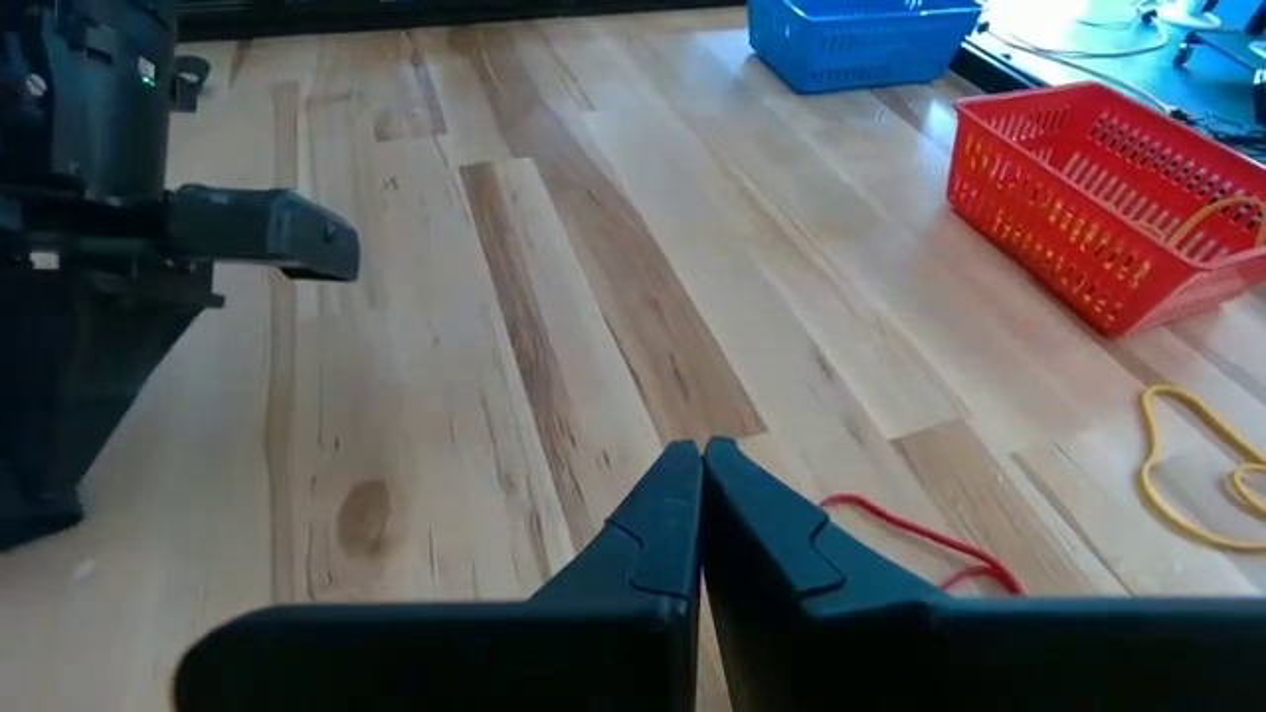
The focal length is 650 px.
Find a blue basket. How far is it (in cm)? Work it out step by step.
Pixel: (837, 46)
Endpoints: (752, 46), (958, 46)
Size in the image = 958 − 752 = 206 px
Real size ≈ 15.3 cm
Depth = focal length × real size / size in the image = 650 × 15.3 / 206 = 48.3 cm
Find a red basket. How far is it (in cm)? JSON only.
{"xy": [1132, 171], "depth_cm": 36.7}
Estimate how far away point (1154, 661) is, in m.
0.04
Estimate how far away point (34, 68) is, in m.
0.17
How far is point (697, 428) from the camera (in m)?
0.26
